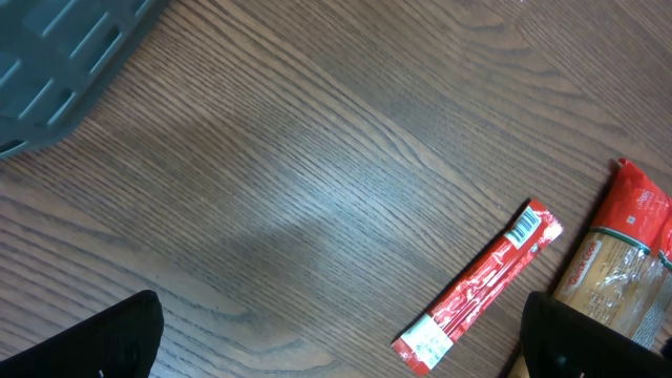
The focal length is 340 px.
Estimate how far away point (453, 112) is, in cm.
25.4
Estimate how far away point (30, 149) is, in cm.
19.2
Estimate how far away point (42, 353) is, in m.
0.062
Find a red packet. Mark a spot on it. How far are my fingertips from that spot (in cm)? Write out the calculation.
Where the fingertips would meet: at (333, 310), depth ≈ 9.5 cm
Red packet: at (425, 341), depth ≈ 23.7 cm
Forward = object depth - fingertip depth = 23.7 - 9.5 = 14.2 cm
Right of the fingertips ≈ 6.3 cm
Down from the fingertips ≈ 7.2 cm
Distance = sqrt(forward^2 + right^2 + down^2) = sqrt(14.2^2 + 6.3^2 + 7.2^2) = 17.1 cm
